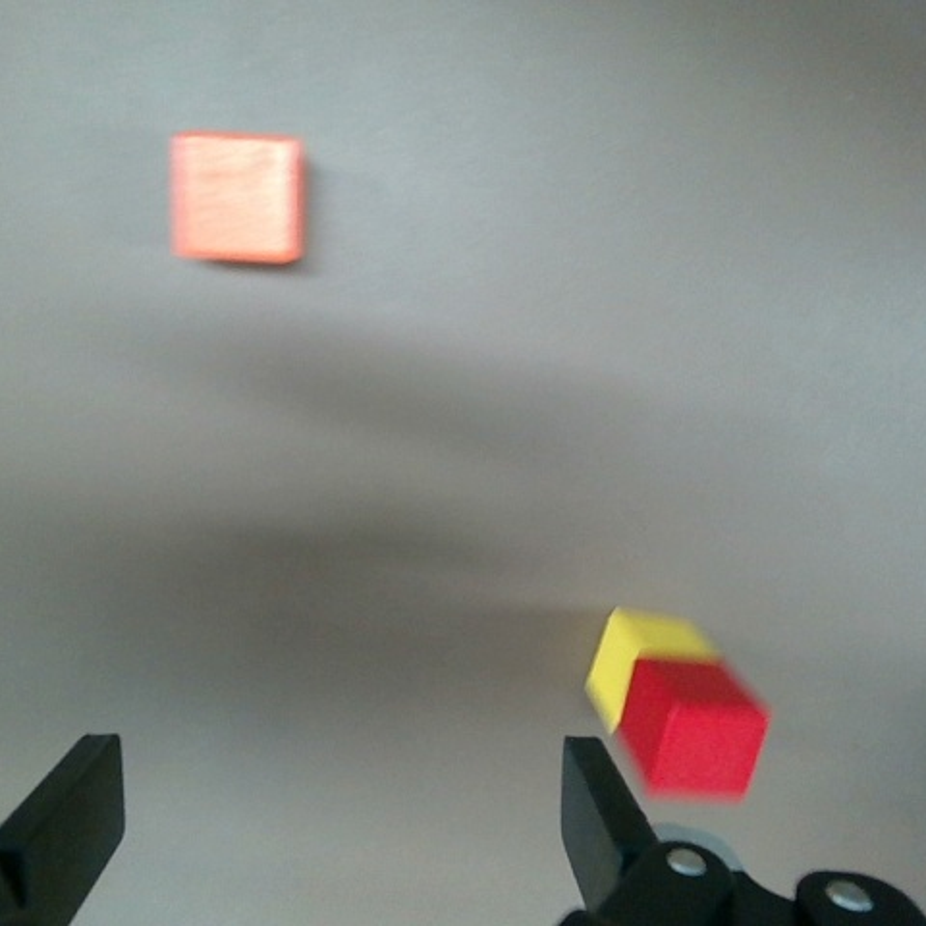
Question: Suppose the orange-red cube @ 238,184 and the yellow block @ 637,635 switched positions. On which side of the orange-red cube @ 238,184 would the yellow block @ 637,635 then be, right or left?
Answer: Left

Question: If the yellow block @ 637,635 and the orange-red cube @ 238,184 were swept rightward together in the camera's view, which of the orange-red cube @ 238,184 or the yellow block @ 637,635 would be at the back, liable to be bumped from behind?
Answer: The orange-red cube

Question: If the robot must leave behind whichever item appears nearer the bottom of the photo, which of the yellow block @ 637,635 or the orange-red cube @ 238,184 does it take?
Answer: The orange-red cube

